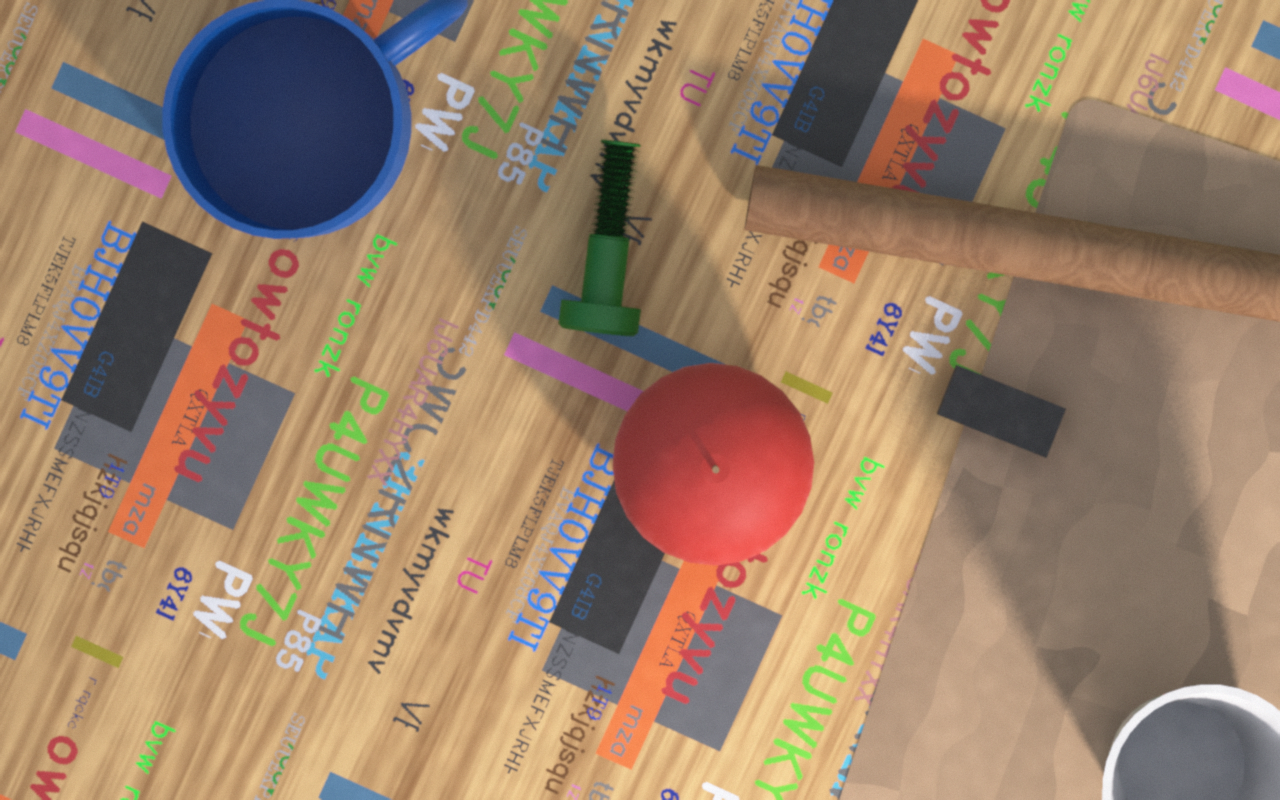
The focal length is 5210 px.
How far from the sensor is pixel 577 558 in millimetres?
1984

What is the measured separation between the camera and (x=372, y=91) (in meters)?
1.972

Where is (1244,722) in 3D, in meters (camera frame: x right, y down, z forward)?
(0.227, 0.121, 1.954)

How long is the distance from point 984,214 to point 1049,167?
3.9 cm

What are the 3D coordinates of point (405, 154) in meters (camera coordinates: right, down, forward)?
(-0.088, -0.092, 1.959)

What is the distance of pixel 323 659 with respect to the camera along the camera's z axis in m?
1.984

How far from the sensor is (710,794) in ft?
6.520

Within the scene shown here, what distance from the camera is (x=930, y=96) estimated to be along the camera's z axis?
6.491 ft

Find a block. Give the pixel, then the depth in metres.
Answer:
[1001, 411], 1.971 metres

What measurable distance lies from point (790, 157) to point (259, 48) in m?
0.205

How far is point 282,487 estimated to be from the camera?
1.982 meters

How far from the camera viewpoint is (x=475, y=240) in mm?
1979

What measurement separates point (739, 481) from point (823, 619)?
0.311 ft

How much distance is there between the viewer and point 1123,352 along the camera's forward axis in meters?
1.982

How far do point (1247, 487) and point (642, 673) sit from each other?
0.241 m
